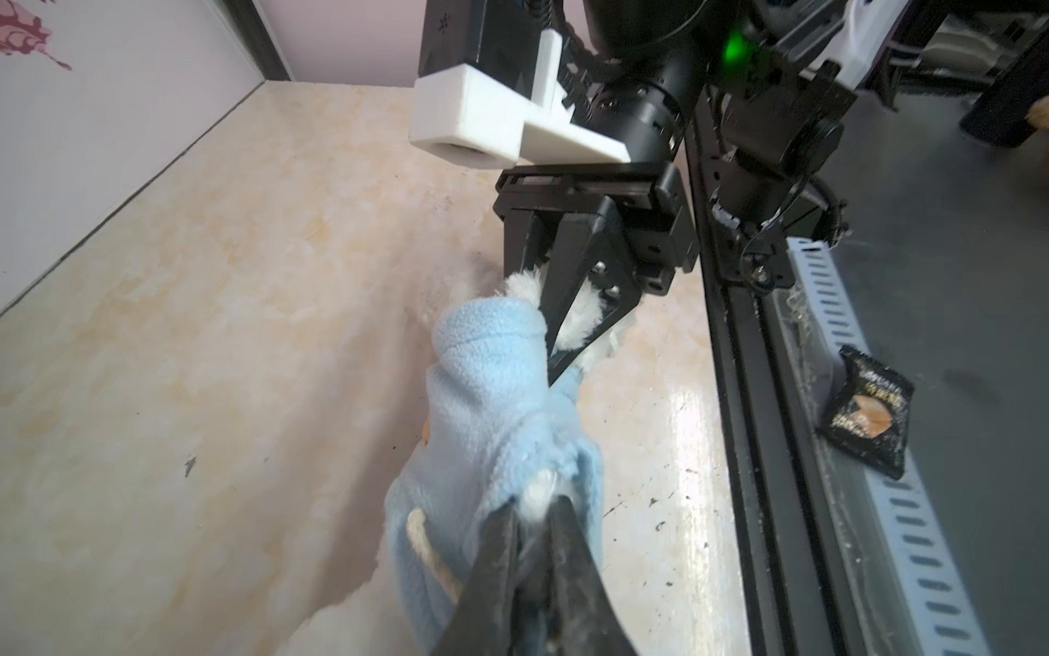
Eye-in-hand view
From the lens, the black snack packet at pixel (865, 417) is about 26.7 centimetres away.
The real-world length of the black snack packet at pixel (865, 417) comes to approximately 7.5 centimetres.
